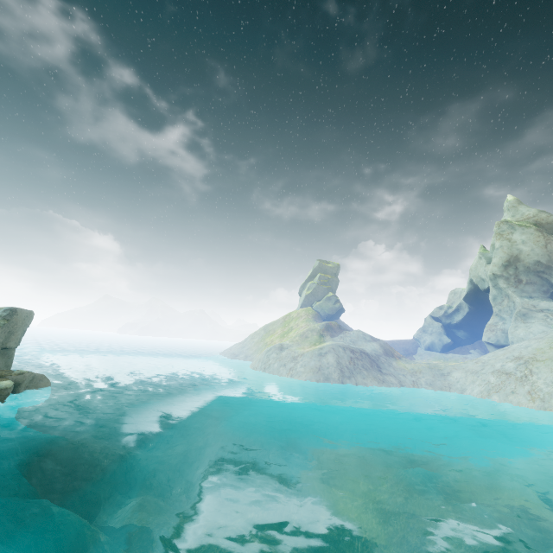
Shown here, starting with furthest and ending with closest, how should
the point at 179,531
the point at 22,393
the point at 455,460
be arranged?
the point at 455,460 → the point at 22,393 → the point at 179,531

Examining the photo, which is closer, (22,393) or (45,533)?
(45,533)

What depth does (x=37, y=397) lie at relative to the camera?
60.5 feet

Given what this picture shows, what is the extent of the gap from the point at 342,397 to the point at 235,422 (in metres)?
11.7

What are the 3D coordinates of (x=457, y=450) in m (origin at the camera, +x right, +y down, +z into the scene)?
(14.39, 13.84, 21.98)

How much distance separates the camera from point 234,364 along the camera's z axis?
5481 centimetres

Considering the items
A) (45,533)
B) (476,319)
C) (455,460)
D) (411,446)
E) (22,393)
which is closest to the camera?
(45,533)

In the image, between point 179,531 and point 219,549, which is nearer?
point 219,549

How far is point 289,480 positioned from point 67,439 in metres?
17.6

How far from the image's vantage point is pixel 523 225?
45.4 metres

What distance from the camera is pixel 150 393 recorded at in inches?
2005

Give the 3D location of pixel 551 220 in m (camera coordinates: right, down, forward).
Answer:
(44.51, -9.01, 44.72)

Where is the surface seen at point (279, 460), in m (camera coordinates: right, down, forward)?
(0.24, 14.62, 21.91)

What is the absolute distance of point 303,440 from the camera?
2492cm

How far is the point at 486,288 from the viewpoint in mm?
51125

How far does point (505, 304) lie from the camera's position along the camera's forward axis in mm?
43750

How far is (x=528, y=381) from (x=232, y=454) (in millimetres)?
29539

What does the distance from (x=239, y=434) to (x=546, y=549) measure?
20074 mm

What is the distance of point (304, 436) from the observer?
82.9ft

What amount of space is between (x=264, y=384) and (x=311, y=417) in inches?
373

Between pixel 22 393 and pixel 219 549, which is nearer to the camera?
pixel 219 549

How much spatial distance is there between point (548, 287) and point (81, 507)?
59.9 m

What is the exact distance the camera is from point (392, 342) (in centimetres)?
6419
